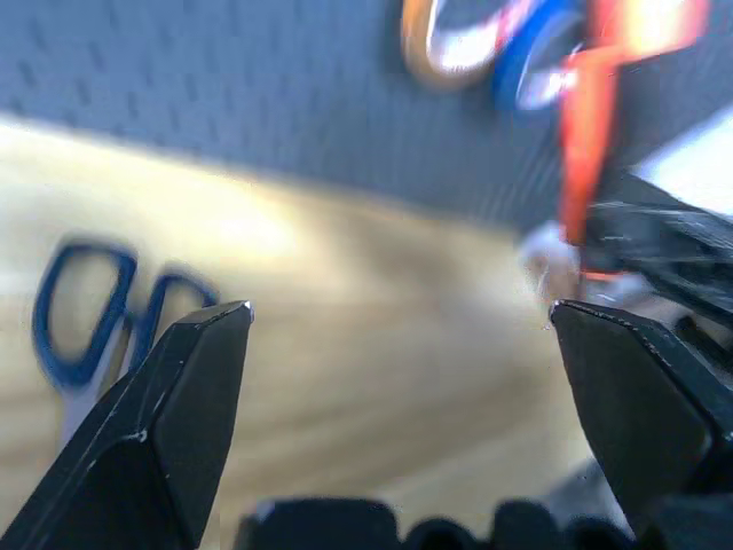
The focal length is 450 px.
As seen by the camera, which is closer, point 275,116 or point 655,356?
point 655,356

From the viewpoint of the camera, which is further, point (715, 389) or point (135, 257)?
point (135, 257)

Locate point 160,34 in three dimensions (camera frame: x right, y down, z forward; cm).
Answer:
(-11.3, -13.4, 24.6)

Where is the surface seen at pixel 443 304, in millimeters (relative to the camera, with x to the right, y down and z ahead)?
(71, 25, 418)

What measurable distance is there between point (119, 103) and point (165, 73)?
0.034 metres

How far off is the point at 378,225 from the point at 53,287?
0.255 m

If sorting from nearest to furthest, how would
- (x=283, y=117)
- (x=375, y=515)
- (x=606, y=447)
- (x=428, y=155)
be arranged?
(x=375, y=515)
(x=606, y=447)
(x=283, y=117)
(x=428, y=155)

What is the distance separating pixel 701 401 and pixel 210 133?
31.1 centimetres

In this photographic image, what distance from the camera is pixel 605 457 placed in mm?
85

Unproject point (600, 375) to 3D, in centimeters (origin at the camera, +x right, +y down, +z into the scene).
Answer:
(4.6, 1.9, 8.7)

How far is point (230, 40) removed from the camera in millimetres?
262

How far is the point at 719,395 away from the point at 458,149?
0.381 meters

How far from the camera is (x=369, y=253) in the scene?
1.250 ft

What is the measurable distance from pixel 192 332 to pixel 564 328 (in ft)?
0.265

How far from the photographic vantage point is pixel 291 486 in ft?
0.807

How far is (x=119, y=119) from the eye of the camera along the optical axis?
0.277 metres

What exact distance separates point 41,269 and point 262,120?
0.171 meters

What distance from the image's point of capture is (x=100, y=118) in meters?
0.272

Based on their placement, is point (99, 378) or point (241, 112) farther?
point (241, 112)

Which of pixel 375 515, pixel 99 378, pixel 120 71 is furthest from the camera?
pixel 120 71

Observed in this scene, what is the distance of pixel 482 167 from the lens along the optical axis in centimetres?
46.0

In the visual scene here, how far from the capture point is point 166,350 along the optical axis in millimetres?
74

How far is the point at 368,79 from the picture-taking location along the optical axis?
0.314 metres
